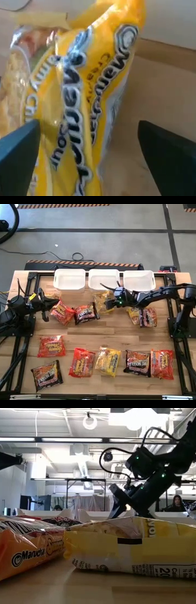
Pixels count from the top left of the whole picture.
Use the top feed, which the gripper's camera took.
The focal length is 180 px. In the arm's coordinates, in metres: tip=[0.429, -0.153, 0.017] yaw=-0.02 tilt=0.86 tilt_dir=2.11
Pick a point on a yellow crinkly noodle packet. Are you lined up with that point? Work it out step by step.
Yellow crinkly noodle packet: at (81, 98)
Going straight down, the gripper lands at: (90, 127)
Error right in the picture ≈ 0.011 m (measured in the arm's xy plane; from this camera angle, the point appears left of the landing spot)
Error up in the picture ≈ 0.008 m
Picture right, in the arm's axes = (cos(yaw), sin(yaw)) = (cos(-0.02), sin(-0.02)) = (1.000, -0.020)
Picture up, in the arm's axes = (-sin(yaw), cos(yaw)) = (0.020, 1.000)
Move = error right · picture right + error up · picture up = 0.011 · (1.000, -0.020) + 0.008 · (0.020, 1.000) = (0.011, 0.008) m
Target = tip + move = (0.429, -0.153) + (0.011, 0.008) = (0.440, -0.145) m
Length of the move = √(0.011² + 0.008²) = 0.014 m
Lined up (within 0.02 m)? 0.014 < 0.02, so yes
